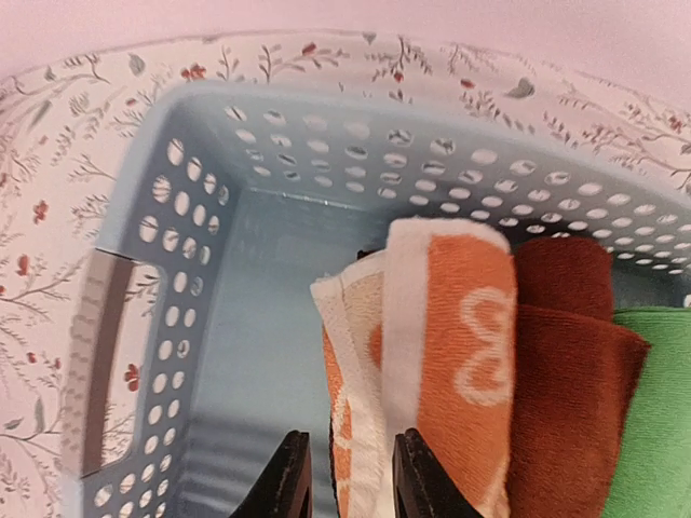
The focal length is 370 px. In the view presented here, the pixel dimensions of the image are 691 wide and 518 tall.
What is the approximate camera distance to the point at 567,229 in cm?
14.9

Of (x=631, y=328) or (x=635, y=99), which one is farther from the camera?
(x=635, y=99)

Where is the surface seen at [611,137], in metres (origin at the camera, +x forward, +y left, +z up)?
(0.198, -0.181, 0.081)

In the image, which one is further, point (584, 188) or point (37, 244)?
point (37, 244)

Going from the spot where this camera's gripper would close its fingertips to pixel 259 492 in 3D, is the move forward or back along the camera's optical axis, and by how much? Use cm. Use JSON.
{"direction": "back", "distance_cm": 3.0}

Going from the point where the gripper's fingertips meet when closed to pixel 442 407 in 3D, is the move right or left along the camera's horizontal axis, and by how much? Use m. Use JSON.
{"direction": "right", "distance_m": 0.027}

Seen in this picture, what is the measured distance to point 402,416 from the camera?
10.2cm

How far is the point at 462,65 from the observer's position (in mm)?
209

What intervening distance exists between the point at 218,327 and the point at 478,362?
0.13m

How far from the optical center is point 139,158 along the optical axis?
0.350 ft

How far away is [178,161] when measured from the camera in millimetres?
124

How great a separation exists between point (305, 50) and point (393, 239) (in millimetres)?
168

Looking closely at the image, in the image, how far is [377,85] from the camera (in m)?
0.20

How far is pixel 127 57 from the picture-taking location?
0.719ft

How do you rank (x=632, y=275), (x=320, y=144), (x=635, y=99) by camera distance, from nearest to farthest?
(x=320, y=144) < (x=632, y=275) < (x=635, y=99)

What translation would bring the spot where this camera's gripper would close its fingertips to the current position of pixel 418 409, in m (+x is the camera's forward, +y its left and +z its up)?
(0.008, -0.020, 0.007)

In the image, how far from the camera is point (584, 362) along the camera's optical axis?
0.12 meters

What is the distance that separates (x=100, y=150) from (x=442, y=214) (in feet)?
0.72

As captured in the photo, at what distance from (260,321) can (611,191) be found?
16.5 centimetres

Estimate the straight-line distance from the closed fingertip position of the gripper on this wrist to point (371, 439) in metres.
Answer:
0.02

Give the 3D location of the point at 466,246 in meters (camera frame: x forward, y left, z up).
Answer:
(0.111, -0.037, 0.003)

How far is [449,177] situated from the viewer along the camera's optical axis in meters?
0.14

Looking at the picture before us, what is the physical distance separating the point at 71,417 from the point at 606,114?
1.087ft

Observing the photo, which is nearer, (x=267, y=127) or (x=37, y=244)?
(x=267, y=127)

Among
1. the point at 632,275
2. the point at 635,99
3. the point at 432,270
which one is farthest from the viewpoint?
the point at 635,99

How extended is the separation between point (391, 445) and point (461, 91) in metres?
0.20

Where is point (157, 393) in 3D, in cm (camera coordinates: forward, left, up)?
(13.5, 8.1, -5.9)
